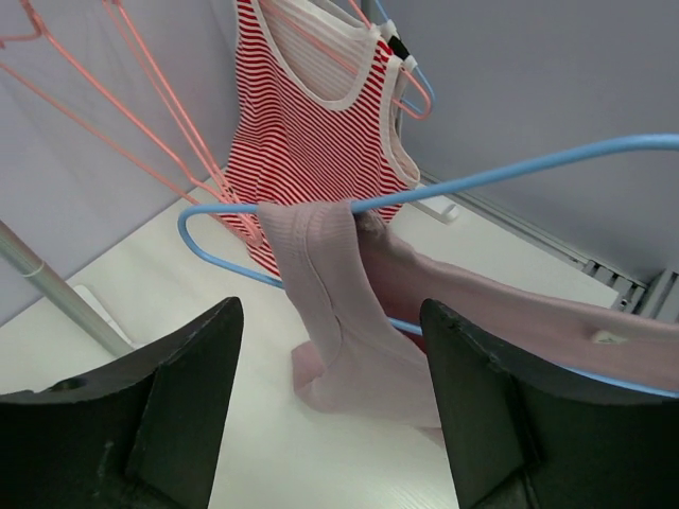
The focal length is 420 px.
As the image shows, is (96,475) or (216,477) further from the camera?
(216,477)

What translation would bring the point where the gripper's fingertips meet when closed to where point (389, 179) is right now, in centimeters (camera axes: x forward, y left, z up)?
(38.3, -6.5, 12.1)

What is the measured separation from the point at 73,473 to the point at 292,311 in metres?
0.587

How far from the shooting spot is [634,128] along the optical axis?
540 mm

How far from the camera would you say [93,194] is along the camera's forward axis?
660 millimetres

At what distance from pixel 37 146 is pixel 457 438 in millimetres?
664

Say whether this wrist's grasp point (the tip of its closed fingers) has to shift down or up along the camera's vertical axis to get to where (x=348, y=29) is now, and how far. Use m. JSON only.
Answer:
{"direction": "up", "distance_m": 0.268}

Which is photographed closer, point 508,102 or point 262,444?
point 262,444

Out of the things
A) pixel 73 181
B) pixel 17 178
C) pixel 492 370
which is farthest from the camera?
pixel 73 181

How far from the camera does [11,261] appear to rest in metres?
0.378

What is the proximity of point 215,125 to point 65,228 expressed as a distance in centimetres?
31.0

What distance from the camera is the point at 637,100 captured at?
20.33 inches

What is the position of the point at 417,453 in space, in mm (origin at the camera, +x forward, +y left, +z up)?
(516, -96, -245)

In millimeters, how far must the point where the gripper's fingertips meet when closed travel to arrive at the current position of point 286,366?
469

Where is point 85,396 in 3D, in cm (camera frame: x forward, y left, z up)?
(6.5, 4.1, -2.2)

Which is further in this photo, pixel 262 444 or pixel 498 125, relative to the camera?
pixel 498 125

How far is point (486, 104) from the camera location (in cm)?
66.7

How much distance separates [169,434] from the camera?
0.284 ft

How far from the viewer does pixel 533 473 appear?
0.233 feet

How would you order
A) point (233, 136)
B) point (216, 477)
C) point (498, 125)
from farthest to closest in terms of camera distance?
1. point (233, 136)
2. point (498, 125)
3. point (216, 477)

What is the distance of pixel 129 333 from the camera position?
2.090 ft

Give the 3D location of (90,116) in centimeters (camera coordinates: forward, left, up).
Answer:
(59.0, 36.1, 20.5)

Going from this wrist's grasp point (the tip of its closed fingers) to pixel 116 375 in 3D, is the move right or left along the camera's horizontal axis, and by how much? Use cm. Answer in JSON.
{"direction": "left", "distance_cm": 4.2}

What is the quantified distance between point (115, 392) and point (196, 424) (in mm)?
39

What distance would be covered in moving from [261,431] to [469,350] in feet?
1.653

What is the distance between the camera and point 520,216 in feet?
2.442

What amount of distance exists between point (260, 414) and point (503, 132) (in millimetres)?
576
